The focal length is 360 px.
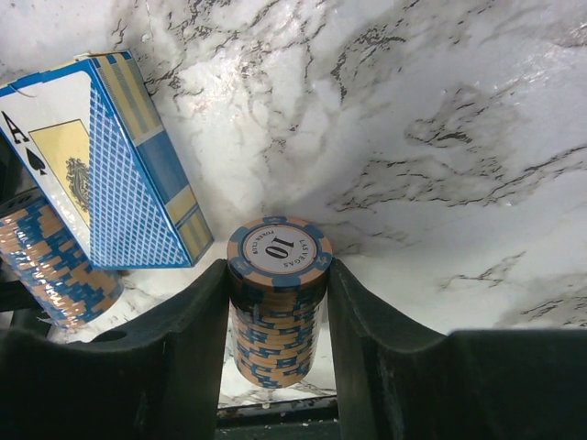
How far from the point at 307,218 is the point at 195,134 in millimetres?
58

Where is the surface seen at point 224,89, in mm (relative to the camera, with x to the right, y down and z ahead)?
(-27, -49, 133)

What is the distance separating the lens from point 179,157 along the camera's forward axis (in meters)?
0.155

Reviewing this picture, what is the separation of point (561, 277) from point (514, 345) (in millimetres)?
129

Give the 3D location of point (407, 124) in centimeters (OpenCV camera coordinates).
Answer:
(3.7, -3.3, 12.0)

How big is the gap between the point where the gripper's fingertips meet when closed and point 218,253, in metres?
0.046

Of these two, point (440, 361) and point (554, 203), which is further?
point (554, 203)

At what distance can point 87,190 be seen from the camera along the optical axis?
15.2cm

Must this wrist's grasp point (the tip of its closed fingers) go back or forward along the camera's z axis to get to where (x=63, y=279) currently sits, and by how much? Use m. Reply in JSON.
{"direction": "forward", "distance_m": 0.028}

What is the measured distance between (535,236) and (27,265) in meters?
0.219

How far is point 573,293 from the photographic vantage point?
0.136m

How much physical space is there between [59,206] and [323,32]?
0.456 feet

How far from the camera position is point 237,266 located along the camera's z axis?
0.421 feet

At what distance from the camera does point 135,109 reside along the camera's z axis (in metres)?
0.135

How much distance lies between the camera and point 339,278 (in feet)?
0.377

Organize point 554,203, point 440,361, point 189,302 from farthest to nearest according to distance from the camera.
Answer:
point 554,203
point 189,302
point 440,361

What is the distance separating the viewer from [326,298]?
9.9 cm

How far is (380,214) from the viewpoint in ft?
0.465

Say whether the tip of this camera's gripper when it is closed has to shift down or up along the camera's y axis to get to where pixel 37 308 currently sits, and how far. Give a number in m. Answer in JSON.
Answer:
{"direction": "down", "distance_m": 0.036}

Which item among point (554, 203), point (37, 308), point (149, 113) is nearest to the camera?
point (554, 203)

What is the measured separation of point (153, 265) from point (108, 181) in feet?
0.144

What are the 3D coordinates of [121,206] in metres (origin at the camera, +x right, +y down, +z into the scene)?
(-0.074, -0.007, 0.152)

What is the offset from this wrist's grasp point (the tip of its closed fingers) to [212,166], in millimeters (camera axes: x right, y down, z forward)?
(-30, -43, 4)

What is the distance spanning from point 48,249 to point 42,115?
67mm

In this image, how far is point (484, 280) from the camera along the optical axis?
144 mm

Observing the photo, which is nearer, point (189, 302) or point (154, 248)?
point (189, 302)

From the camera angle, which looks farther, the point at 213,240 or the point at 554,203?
the point at 213,240
